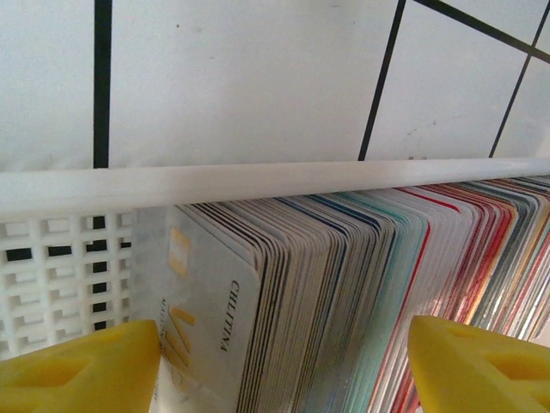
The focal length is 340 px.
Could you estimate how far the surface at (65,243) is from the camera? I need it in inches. Around 3.9 inches.
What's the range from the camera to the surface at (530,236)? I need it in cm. Roughly 12.3 centimeters.
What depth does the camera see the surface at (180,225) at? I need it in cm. Around 7.2 centimeters.
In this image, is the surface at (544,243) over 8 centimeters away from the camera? yes
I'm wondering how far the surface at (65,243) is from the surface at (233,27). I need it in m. Best guess: 0.081 meters.
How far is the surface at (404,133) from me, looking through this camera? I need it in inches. It's roughly 6.0 inches from the lens.
